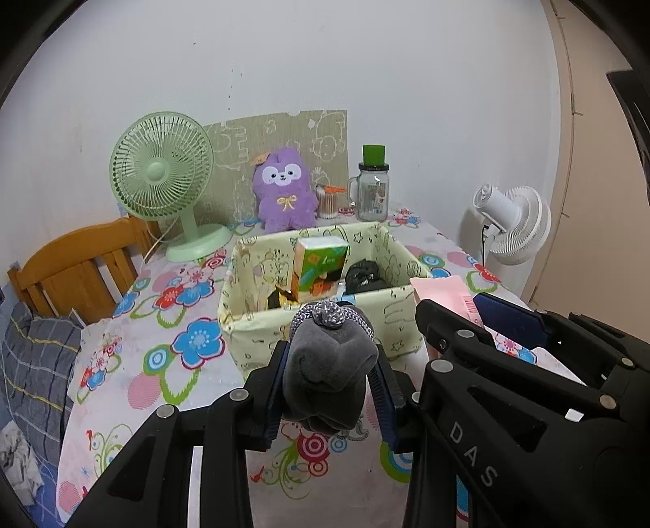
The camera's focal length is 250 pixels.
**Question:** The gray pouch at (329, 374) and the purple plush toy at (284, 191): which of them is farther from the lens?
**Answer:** the purple plush toy

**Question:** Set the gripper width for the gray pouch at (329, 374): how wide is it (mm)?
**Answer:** 29 millimeters

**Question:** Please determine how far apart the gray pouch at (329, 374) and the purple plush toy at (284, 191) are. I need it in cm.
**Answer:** 51.2 centimeters

